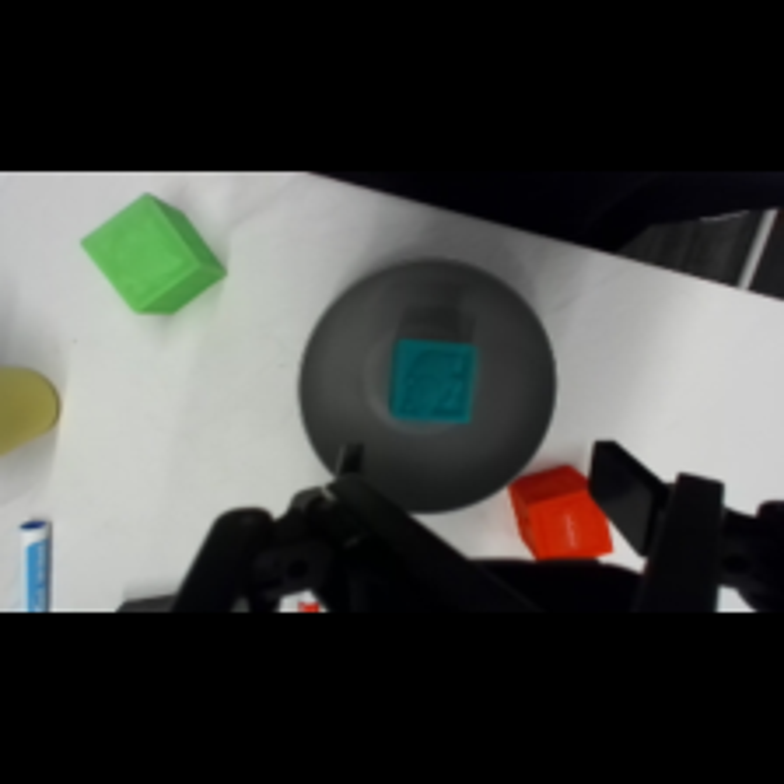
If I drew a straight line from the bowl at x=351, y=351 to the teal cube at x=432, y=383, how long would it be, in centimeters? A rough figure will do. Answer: 8
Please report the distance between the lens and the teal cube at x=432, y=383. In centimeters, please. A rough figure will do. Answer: 29
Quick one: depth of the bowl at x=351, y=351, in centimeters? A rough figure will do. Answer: 33
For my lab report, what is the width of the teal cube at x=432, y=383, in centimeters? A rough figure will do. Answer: 6
